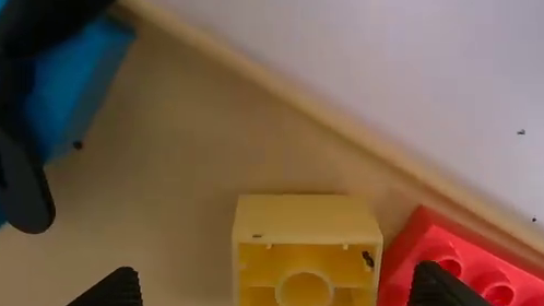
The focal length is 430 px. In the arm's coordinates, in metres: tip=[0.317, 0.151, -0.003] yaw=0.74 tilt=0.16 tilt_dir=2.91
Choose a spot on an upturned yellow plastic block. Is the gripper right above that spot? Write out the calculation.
Upturned yellow plastic block: pixel (308, 219)
Where the gripper would land: (276, 287)
Error right in the picture ≈ 0.007 m
Error up in the picture ≈ 0.012 m
Picture right, in the arm's axes = (cos(yaw), sin(yaw)) = (cos(0.74), sin(0.74)) = (0.738, 0.674)
Picture up, in the arm's axes = (-sin(yaw), cos(yaw)) = (-0.674, 0.738)
Move = error right × picture right + error up × picture up = 0.007 × (0.738, 0.674) + 0.012 × (-0.674, 0.738) = (-0.003, 0.014) m
Target = tip + move = (0.317, 0.151) + (-0.003, 0.014) = (0.314, 0.165) m
Length of the move = √((-0.003)² + 0.014²) = 0.014 m
Lined up (within 0.02 m)? 0.014 < 0.02, so yes
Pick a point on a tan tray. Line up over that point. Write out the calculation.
Tan tray: pixel (173, 196)
Where the gripper would land: (276, 287)
Error right in the picture ≈ -0.030 m
Error up in the picture ≈ 0.010 m
Picture right, in the arm's axes = (cos(yaw), sin(yaw)) = (cos(0.74), sin(0.74)) = (0.738, 0.674)
Picture up, in the arm's axes = (-sin(yaw), cos(yaw)) = (-0.674, 0.738)
Move = error right × picture right + error up × picture up = -0.030 × (0.738, 0.674) + 0.010 × (-0.674, 0.738) = (-0.029, -0.013) m
Target = tip + move = (0.317, 0.151) + (-0.029, -0.013) = (0.288, 0.138) m
Length of the move = √((-0.029)² + (-0.013)²) = 0.032 m
Lined up before moving (within 0.02 m)? 0.032 ≥ 0.02, so no
